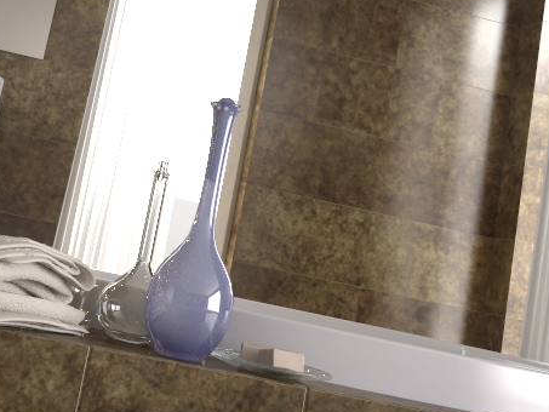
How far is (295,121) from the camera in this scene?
503 cm

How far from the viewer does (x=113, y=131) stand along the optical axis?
4.72 metres

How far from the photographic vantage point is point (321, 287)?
5052 millimetres

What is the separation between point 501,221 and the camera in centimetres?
528

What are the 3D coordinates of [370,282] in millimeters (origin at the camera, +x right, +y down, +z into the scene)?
(441, 347, 5125)

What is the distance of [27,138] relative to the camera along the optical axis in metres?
4.64

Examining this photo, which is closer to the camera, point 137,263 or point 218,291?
point 218,291

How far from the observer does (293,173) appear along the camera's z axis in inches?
198

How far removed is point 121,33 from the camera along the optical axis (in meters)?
4.78

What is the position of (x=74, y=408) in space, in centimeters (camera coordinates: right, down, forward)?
(-29, 29, 153)

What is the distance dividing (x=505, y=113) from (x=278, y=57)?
121 centimetres

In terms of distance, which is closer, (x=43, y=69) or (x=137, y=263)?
(x=137, y=263)

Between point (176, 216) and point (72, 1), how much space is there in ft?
9.67

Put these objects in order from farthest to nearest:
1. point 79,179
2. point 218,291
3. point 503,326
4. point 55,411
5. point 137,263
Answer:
1. point 503,326
2. point 79,179
3. point 137,263
4. point 218,291
5. point 55,411

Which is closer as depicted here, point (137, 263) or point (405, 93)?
point (137, 263)

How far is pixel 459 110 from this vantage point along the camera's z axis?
529 cm

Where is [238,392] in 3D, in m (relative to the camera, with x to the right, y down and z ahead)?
(-0.06, 0.27, 1.61)

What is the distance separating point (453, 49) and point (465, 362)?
3.64 m

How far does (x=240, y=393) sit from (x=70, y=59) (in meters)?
3.36

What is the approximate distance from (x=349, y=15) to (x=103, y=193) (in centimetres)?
150

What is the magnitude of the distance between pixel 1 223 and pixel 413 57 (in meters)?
2.15

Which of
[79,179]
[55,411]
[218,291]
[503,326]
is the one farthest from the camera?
[503,326]

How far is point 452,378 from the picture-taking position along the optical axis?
1849mm
